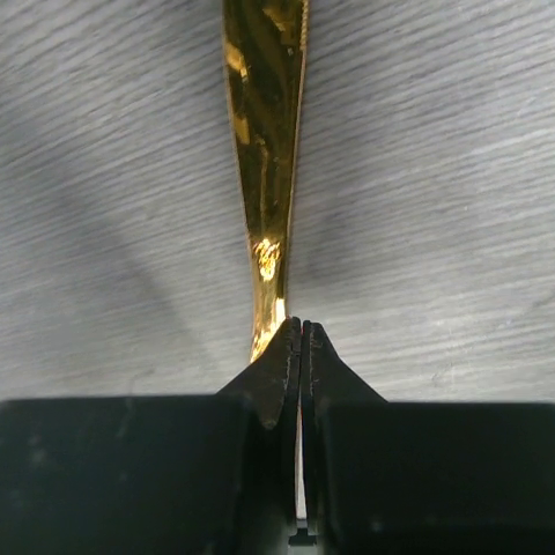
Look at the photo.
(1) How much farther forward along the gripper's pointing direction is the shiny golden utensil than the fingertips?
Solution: 2.9 cm
